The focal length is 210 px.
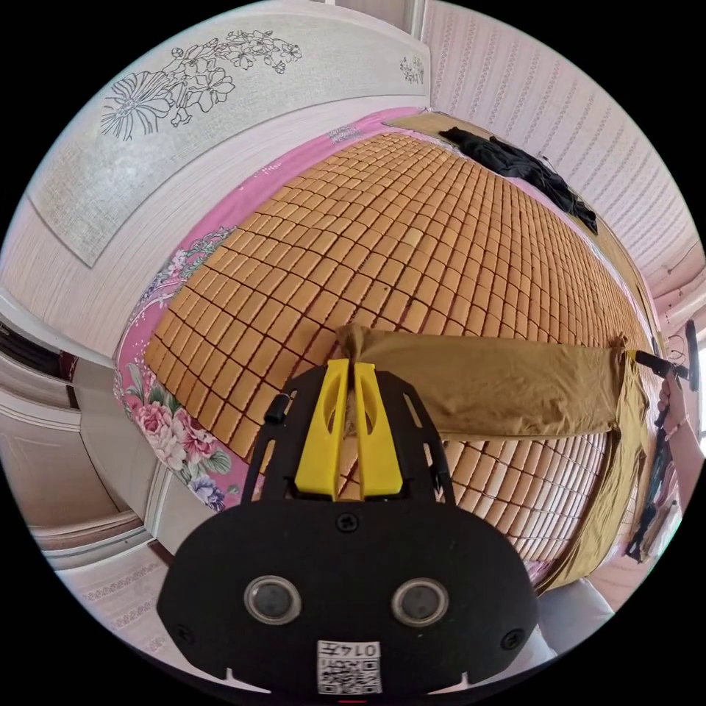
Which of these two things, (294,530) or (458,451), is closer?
(294,530)

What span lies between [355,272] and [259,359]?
153 mm

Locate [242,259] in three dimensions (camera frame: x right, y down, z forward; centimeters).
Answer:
(-15.9, -14.0, 24.3)

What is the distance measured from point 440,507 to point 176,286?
1.279 feet

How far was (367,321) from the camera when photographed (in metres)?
0.226

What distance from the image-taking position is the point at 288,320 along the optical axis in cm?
22.2

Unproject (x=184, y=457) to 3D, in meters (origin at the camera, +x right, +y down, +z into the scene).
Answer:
(-0.212, 0.119, 0.185)

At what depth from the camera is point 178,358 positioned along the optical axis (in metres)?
0.207

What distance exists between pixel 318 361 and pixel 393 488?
0.168 meters

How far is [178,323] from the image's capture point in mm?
217

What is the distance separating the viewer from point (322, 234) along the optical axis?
0.832 ft

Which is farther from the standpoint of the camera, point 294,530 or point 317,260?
point 317,260

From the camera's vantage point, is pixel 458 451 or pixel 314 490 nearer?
pixel 314 490

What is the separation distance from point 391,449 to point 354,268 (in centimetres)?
22.6

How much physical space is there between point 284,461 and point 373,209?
0.345 meters

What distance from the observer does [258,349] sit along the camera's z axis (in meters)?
0.213

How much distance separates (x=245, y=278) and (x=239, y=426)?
182 millimetres

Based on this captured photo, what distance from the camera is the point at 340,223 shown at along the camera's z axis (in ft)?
0.855

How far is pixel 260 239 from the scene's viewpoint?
0.251 m

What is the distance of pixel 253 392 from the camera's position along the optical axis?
0.203m

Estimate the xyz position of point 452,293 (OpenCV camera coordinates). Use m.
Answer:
(0.124, -0.085, 0.242)
